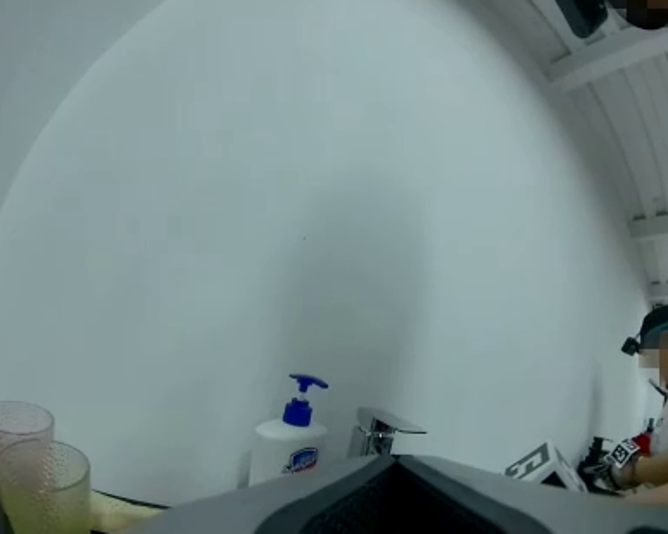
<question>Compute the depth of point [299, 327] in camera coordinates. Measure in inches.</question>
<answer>13.5</answer>
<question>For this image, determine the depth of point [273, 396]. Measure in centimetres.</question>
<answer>31.1</answer>
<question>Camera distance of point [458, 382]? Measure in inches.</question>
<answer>16.5</answer>
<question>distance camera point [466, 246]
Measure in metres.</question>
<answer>0.493</answer>
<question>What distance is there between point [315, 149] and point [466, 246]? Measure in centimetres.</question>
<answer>33.8</answer>
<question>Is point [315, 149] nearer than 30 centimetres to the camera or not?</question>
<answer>no</answer>
